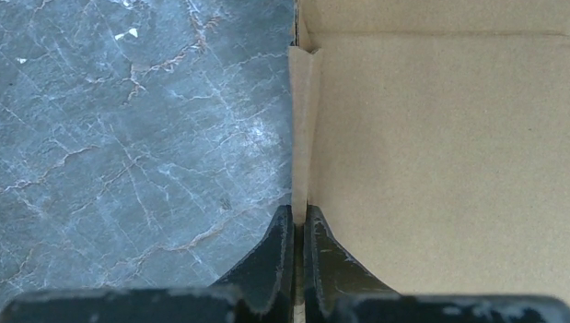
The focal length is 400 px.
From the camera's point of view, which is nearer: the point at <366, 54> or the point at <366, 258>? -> The point at <366, 54>.
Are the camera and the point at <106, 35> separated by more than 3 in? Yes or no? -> Yes.
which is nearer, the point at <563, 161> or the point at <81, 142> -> The point at <563, 161>.
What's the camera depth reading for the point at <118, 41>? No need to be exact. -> 6 in.
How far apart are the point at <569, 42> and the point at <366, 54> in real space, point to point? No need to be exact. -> 3 in.
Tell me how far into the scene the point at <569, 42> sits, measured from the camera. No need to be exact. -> 5 in.
